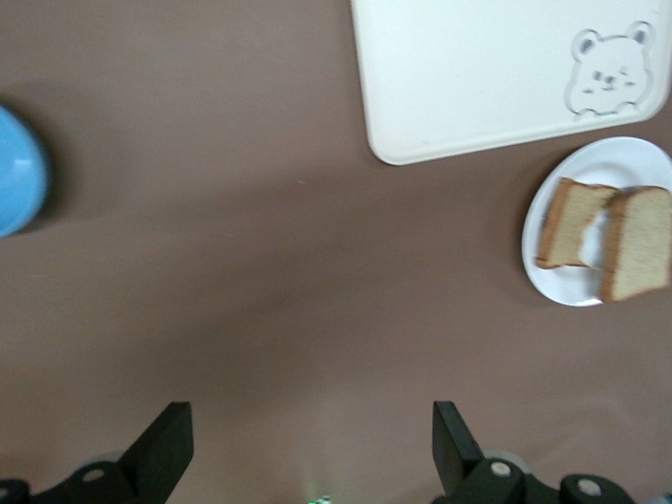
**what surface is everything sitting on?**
It's a smooth, plain brown surface, like a tabletop.

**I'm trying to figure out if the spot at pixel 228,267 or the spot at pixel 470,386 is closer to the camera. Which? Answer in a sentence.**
Comparing the spot at pixel 228,267 with the spot at pixel 470,386, the nearer to the camera is the spot at pixel 228,267.

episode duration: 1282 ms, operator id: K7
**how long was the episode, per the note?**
1282 ms

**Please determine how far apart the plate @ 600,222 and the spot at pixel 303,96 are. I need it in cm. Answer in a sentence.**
Measured point to point, the plate @ 600,222 and the spot at pixel 303,96 are 39.9cm apart.

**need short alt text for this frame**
Bread on plate near bear tray

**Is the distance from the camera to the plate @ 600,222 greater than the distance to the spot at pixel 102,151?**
Yes.

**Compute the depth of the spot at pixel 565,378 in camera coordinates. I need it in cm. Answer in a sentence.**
The spot at pixel 565,378 has a depth from the camera of 63.0cm.

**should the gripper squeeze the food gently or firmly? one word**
Gently

